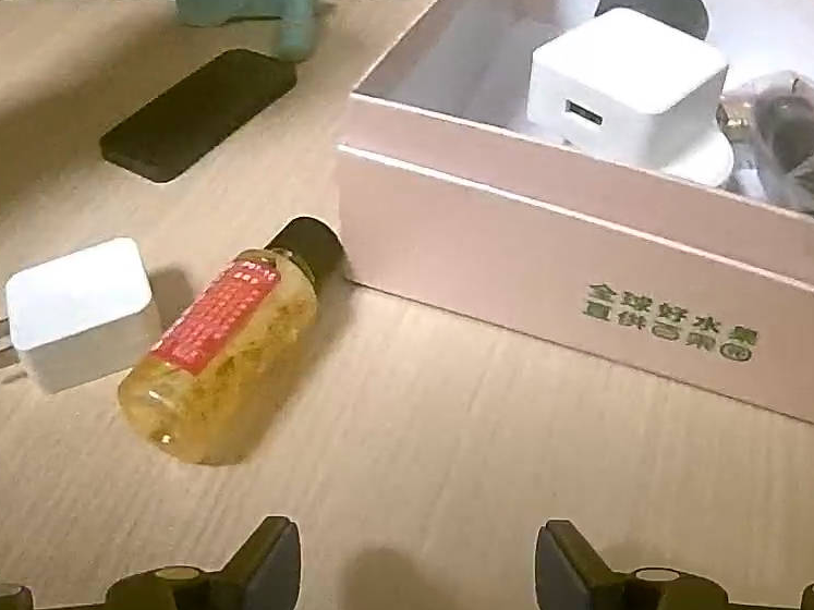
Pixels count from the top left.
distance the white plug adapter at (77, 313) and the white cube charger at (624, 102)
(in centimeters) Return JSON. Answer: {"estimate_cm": 16.3}
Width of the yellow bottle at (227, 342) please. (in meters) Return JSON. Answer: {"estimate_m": 0.027}
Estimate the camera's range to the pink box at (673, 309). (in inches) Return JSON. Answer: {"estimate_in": 8.2}
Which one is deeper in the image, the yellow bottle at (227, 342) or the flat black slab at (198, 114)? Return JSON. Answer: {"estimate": "flat black slab"}
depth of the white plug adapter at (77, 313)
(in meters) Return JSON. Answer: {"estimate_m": 0.212}
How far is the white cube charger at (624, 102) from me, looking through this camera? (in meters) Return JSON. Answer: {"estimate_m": 0.212}
